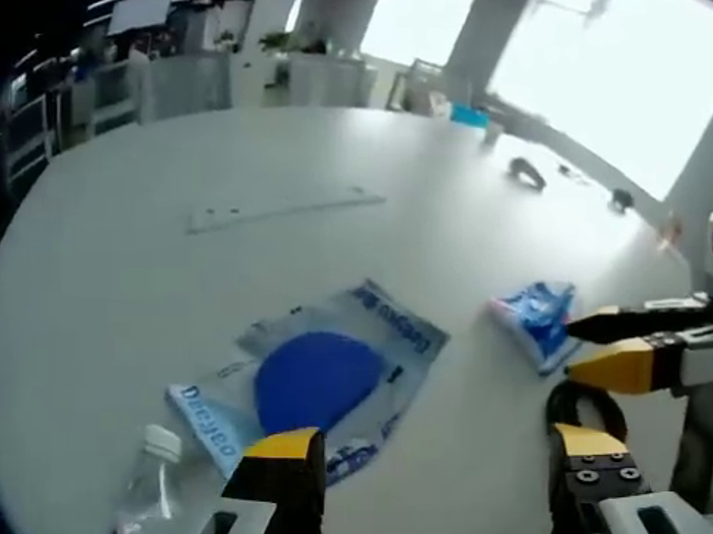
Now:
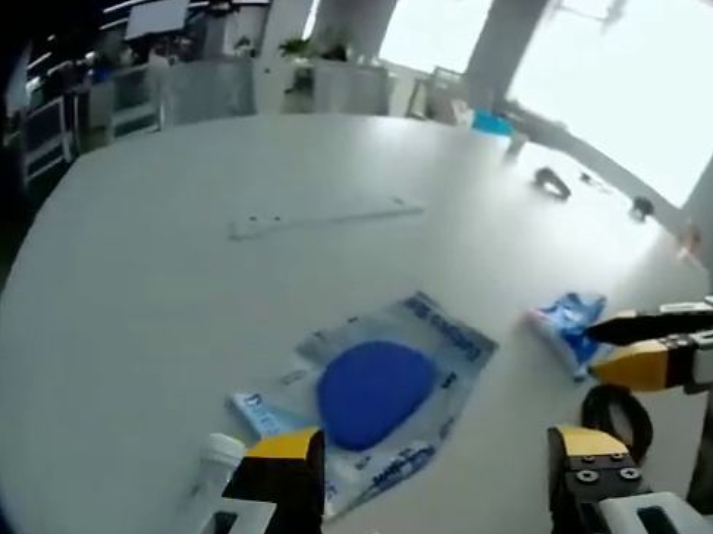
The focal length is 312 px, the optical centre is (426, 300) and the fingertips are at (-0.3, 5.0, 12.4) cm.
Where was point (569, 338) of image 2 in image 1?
[534, 329]
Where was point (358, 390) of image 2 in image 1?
[298, 384]
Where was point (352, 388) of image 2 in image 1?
[292, 381]
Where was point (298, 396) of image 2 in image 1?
[236, 389]
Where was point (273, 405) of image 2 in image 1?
[210, 398]
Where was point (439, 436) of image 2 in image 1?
[381, 434]
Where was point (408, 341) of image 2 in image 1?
[353, 332]
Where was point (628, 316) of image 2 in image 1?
[610, 312]
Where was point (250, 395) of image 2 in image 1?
[187, 387]
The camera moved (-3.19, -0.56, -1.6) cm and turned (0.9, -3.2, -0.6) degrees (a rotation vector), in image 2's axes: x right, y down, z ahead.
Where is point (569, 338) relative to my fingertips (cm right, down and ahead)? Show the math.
Match in image 1: (534, 329)
Lens distortion: too large to triangulate
Depth ≈ 33.1 cm
Right of the camera ≈ 16.5 cm
Down from the camera ≈ 4.3 cm
Offset = (right, down, depth) - fingertips = (16.5, 4.3, 33.1) - (-0.3, 5.0, 12.4) = (16.8, -0.7, 20.7) cm
If I closed now, would that point be between the fingertips? no
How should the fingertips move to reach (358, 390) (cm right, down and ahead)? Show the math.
Match in image 1: (298, 384)
Lens distortion: too large to triangulate
Depth ≈ 23.0 cm
Right of the camera ≈ -5.2 cm
Down from the camera ≈ 7.0 cm
Offset = (right, down, depth) - fingertips = (-5.2, 7.0, 23.0) - (-0.3, 5.0, 12.4) = (-4.9, 2.0, 10.6) cm
If I closed now, would that point be between the fingertips? no
